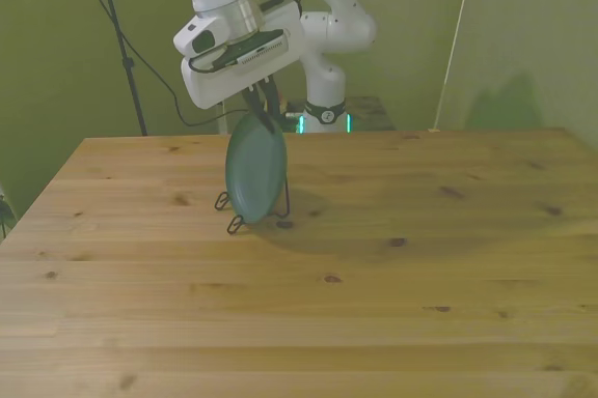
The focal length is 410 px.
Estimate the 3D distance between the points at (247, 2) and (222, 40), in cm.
5.9
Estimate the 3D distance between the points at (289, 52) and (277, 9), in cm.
6.3
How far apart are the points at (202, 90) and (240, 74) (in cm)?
6.1
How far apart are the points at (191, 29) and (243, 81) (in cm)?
10.3
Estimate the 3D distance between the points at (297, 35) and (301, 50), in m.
0.024
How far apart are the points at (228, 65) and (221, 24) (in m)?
0.066
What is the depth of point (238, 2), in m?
0.522
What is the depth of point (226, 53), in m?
0.571
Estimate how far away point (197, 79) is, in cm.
56.6
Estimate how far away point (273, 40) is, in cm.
59.7
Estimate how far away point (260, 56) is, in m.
0.595
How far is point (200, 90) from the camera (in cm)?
57.7
